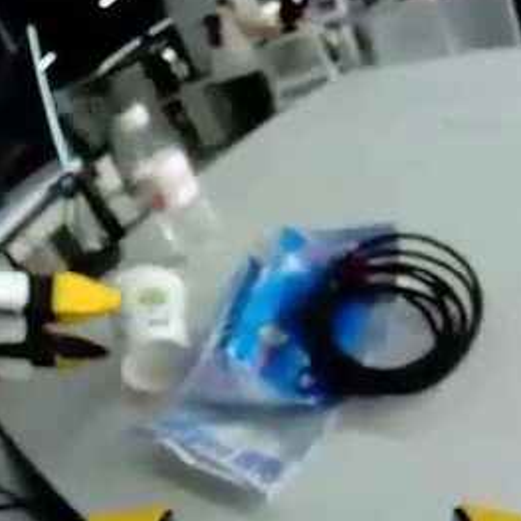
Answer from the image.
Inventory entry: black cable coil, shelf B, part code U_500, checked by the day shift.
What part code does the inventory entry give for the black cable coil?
U_500
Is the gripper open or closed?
It looks open.
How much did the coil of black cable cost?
Can't tell from the photo.
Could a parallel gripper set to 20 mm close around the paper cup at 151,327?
no
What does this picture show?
A blurry view of a grey tabletop with a clear plastic bottle, a white cup, a blue and clear plastic package and a coil of black cable, with yellow-tipped gripper parts at the edges.
